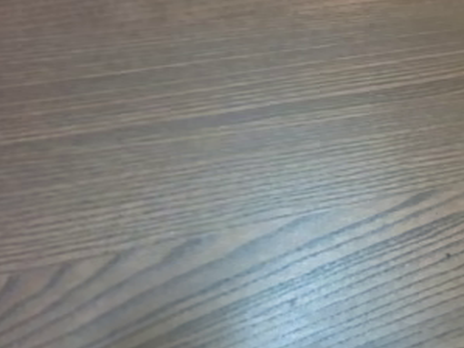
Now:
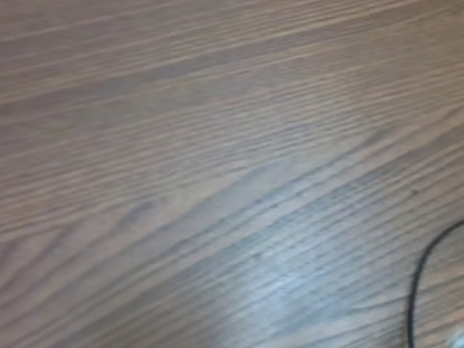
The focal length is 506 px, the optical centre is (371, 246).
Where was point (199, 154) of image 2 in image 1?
[249, 198]
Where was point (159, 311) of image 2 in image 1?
[193, 344]
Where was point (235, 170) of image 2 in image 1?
[281, 216]
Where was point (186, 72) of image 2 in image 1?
[247, 120]
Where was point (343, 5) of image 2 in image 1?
[399, 72]
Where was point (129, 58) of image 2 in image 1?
[197, 103]
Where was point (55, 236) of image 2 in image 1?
[106, 262]
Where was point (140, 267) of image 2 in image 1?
[181, 300]
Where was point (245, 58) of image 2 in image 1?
[303, 112]
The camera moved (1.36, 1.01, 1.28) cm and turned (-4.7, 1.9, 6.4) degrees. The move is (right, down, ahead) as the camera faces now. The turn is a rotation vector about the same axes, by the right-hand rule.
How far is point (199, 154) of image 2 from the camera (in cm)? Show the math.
Match in image 1: (249, 198)
Lens distortion: small
Without the rotation = (249, 198) rotated by (4.7, -1.9, -6.4) degrees = (223, 170)
Disparity in x = 223 − 199 = 24 px
Pixels from centre = 223 − 371 = -148 px
Depth = (focal length × move right − pixels from centre × move ahead) ÷ disparity = (506 × 1.36 − (-148) × 1.28) ÷ 24 = (688.16 − (-189.44)) ÷ 24 = 877.6 ÷ 24 = 36.6 cm
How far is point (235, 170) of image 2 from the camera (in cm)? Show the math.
Match in image 1: (281, 216)
Lens distortion: small
Without the rotation = (281, 216) rotated by (4.7, -1.9, -6.4) degrees = (258, 185)
Disparity in x = 258 − 235 = 23 px
Pixels from centre = 258 − 371 = -113 px
Depth = (focal length × move right − pixels from centre × move ahead) ÷ disparity = (506 × 1.36 − (-113) × 1.28) ÷ 23 = (688.16 − (-144.64)) ÷ 23 = 832.8 ÷ 23 = 36.2 cm
